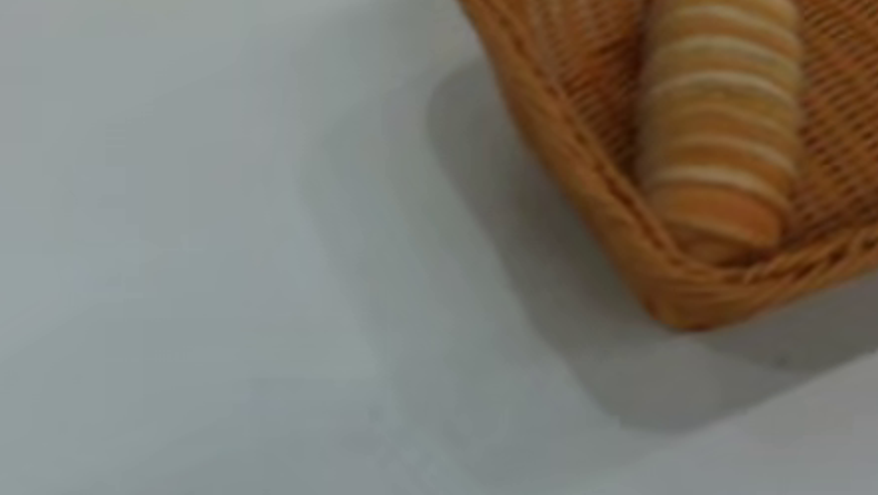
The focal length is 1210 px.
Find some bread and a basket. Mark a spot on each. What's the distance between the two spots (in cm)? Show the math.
Bread: at (722, 110), depth ≈ 47.8 cm
Basket: at (519, 72), depth ≈ 46.0 cm
Offset in the image plane ≈ 8.2 cm
Depth offset = 47.8 - 46.0 = 1.8 cm
Distance = sqrt(offset in the image plane^2 + depth offset^2) = sqrt(8.2^2 + 1.8^2) = 8.4 cm
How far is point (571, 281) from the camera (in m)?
0.496
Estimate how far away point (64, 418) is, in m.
0.484
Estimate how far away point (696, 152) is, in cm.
47.3
